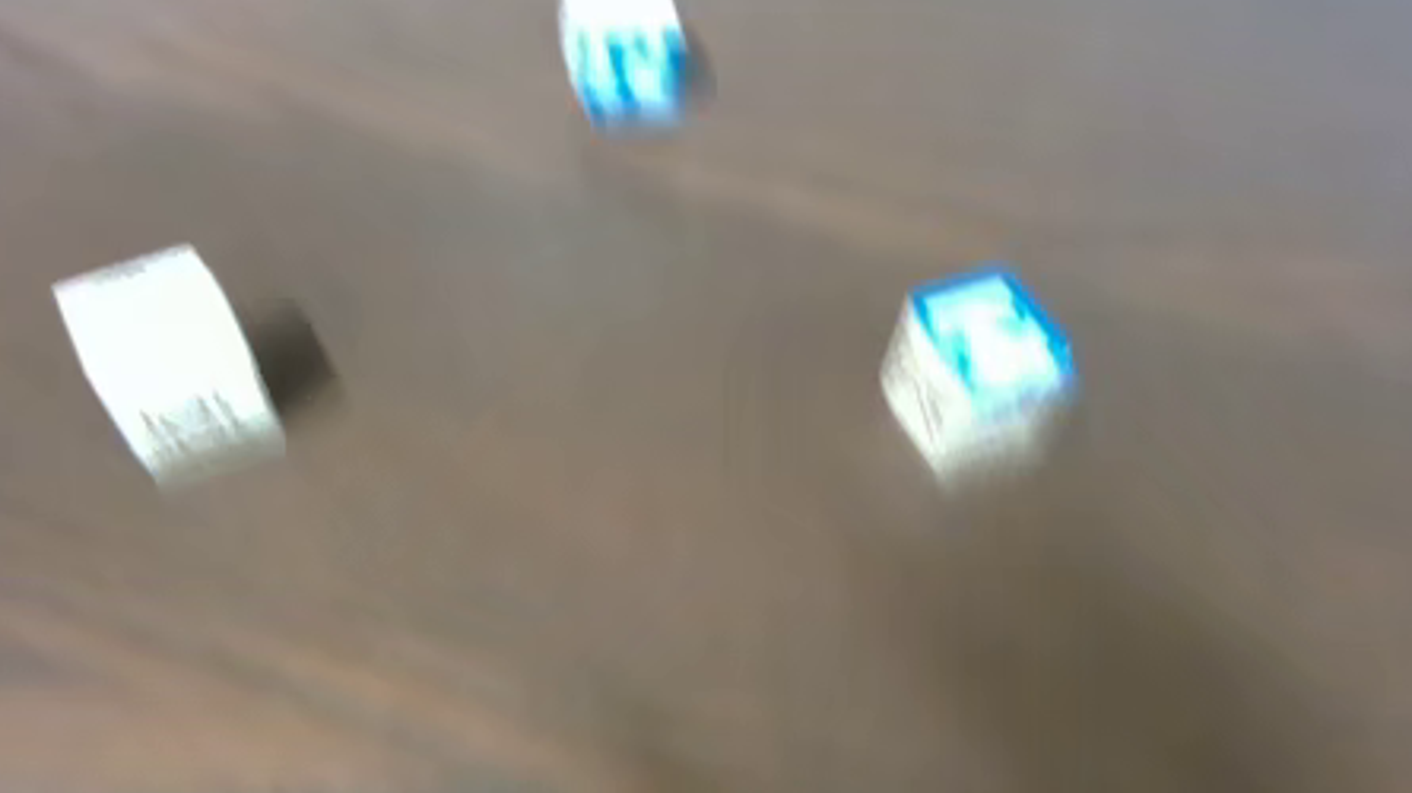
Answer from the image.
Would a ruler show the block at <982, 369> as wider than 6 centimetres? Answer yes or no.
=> No
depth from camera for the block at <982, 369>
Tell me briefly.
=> The block at <982, 369> lies at roughly 23.3 centimetres from the camera.
